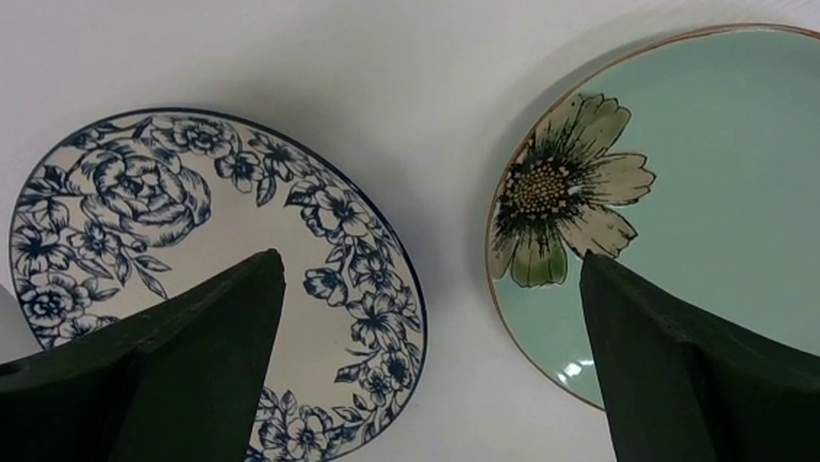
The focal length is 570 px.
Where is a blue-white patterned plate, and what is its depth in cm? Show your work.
Position in the image: (174, 266)
Edges: (36, 167), (414, 388)
Apparent span = sqrt((414 - 36)^2 + (388 - 167)^2) = 438 px
True span ≈ 21.1 cm
Depth = focal length * true span / apparent span = 570 * 21.1 / 438 = 27.5 cm
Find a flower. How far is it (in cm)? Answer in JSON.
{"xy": [542, 192], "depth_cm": 25.8}
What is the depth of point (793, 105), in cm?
23.9
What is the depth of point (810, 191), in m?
0.254
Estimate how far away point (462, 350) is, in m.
0.312
